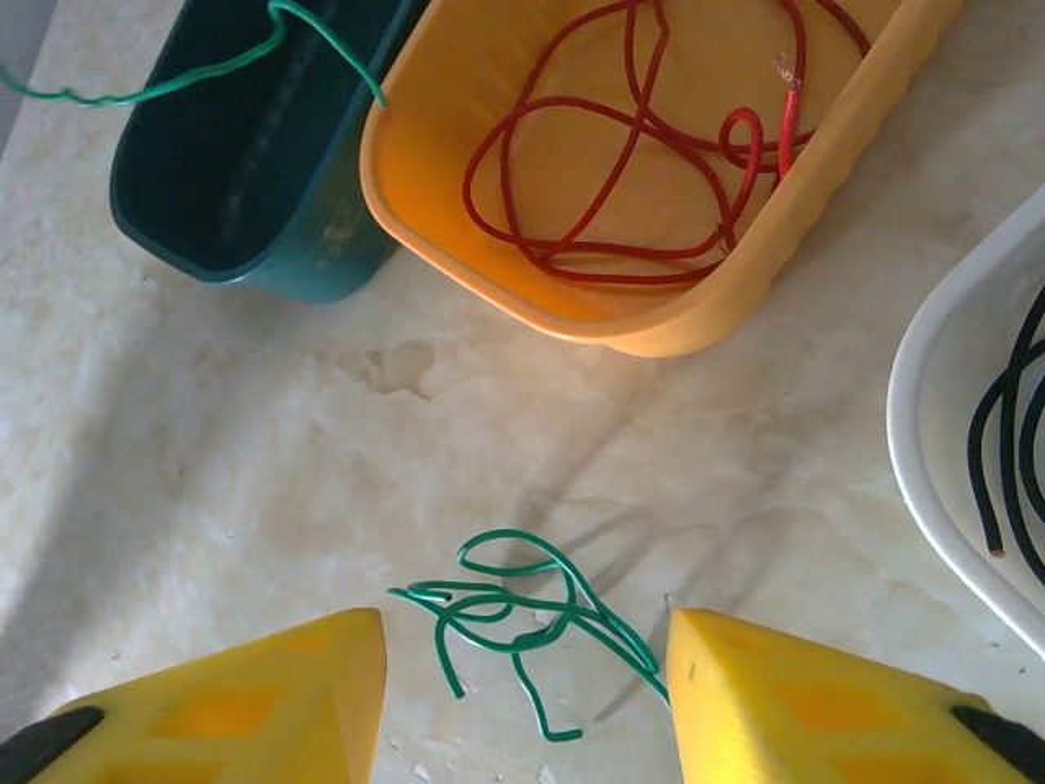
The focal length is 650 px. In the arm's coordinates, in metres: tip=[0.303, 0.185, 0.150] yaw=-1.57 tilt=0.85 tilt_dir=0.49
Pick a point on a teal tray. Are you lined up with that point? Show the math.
Teal tray: pixel (213, 180)
Spot straight below the gripper: (726, 605)
Error right in the image ≈ -0.255 m
Error up in the image ≈ 0.226 m
Image right, in the arm's axes = (cos(yaw), sin(yaw)) = (cos(-1.57), sin(-1.57)) = (0.001, -1.000)
Image up, in the arm's axes = (-sin(yaw), cos(yaw)) = (1.000, 0.001)
Move = error right * image right + error up * image up = -0.255 * (0.001, -1.000) + 0.226 * (1.000, 0.001) = (0.226, 0.255) m
Goal = tip + move = (0.303, 0.185) + (0.226, 0.255) = (0.529, 0.440) m
Distance to move = sqrt(0.226^2 + 0.255^2) = 0.341 m
Lined up (within 0.02 m)? 0.341 >= 0.02, so no
